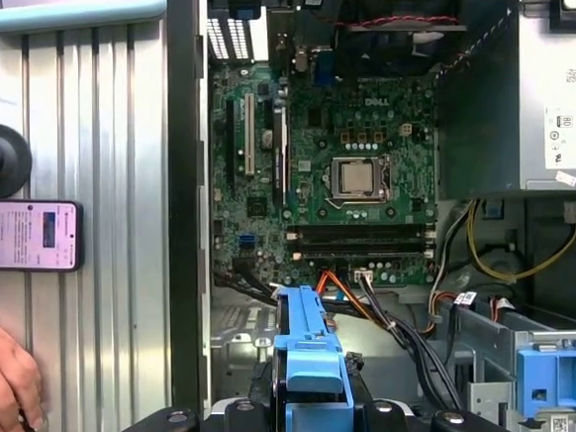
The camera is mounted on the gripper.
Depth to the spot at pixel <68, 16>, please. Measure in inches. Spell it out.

sixteen inches

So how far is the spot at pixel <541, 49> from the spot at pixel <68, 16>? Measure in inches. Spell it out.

seventeen inches

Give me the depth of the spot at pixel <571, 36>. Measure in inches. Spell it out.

twelve inches

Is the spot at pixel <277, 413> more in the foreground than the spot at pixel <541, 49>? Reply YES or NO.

YES

